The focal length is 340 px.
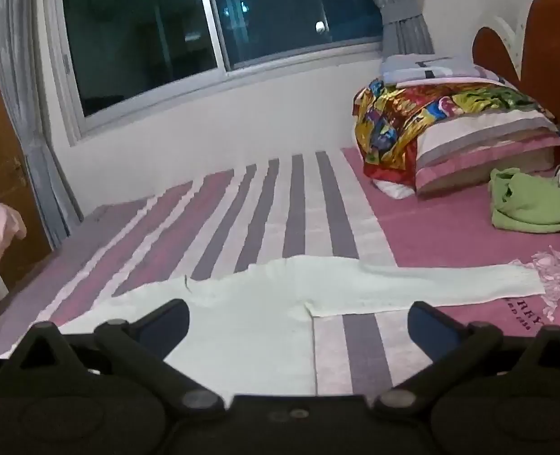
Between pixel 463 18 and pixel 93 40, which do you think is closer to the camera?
pixel 463 18

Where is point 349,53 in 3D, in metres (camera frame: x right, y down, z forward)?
(0.302, -0.780, 1.341)

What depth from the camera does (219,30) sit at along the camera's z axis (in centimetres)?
134.5

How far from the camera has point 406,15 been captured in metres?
1.14

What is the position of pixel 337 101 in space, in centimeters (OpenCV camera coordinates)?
(24.8, -55.1, 138.8)

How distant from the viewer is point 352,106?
1.39 meters

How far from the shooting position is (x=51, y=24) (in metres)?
1.25

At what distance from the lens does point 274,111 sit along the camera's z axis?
4.680 feet

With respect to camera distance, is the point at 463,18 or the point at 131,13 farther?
the point at 131,13

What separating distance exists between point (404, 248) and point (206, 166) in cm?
113.8

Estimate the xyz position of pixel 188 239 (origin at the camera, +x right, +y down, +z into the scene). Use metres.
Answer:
(-0.254, 0.033, 0.914)

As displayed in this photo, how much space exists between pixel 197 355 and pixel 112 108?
1.46 meters

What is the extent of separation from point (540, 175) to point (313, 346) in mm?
772

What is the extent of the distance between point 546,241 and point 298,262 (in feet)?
1.62

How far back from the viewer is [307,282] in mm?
588

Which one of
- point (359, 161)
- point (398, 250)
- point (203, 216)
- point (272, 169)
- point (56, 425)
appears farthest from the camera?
point (272, 169)

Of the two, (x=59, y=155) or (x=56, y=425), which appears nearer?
(x=56, y=425)

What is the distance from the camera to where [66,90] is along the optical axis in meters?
1.41

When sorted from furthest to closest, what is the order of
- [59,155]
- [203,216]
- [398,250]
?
1. [59,155]
2. [203,216]
3. [398,250]

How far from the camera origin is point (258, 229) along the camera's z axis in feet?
2.79

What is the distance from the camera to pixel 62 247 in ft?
3.76

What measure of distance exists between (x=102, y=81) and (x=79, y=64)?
0.628ft

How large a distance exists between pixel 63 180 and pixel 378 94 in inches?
63.50
